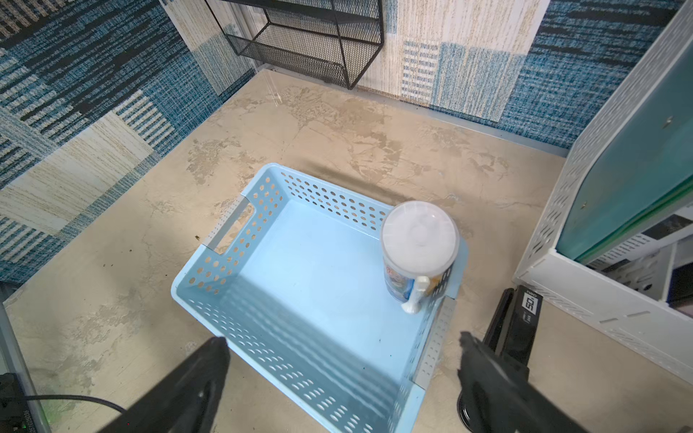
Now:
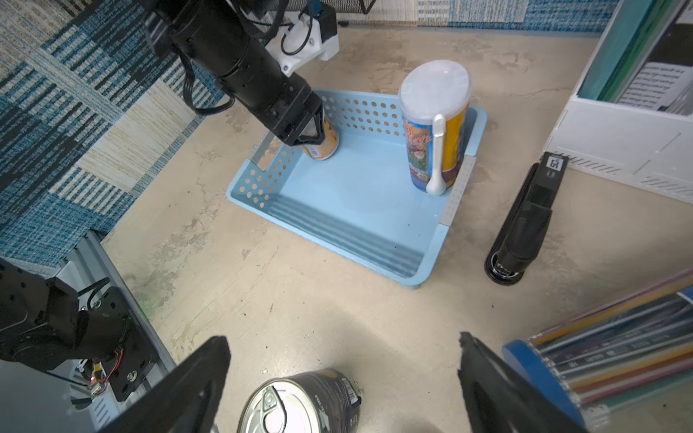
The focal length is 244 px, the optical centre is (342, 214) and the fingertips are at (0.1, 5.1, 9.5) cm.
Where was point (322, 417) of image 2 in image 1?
out of view
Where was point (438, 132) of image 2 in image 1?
[420, 288]
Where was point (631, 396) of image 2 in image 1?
out of view
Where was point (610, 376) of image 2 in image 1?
out of view
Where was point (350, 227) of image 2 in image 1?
[315, 333]
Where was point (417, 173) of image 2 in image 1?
[393, 291]
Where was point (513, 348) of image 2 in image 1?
out of view
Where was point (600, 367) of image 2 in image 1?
out of view
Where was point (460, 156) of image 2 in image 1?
[440, 289]
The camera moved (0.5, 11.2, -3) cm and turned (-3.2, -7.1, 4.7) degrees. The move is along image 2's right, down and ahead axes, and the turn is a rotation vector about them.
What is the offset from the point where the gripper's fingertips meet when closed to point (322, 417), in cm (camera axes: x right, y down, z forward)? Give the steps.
In image 1: out of view, so can't triangulate
Estimated depth: about 18.8 cm
Right of the camera: about -1.5 cm
Down from the camera: about 14.7 cm
From the fingertips = (right, down, depth) - fingertips = (-1.5, 14.7, 18.8) - (0.1, 5.1, 9.5) = (-1.6, 9.6, 9.3) cm
Is that point where the fingertips would close? no
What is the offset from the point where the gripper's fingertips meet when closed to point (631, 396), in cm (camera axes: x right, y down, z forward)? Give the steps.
In image 1: out of view, so can't triangulate
Estimated depth: about 17.4 cm
Right of the camera: about 20.7 cm
Down from the camera: about 12.2 cm
From the fingertips = (right, down, depth) - fingertips = (20.7, 12.2, 17.4) - (0.1, 5.1, 9.5) = (20.6, 7.1, 7.9) cm
Is that point where the fingertips would close? no
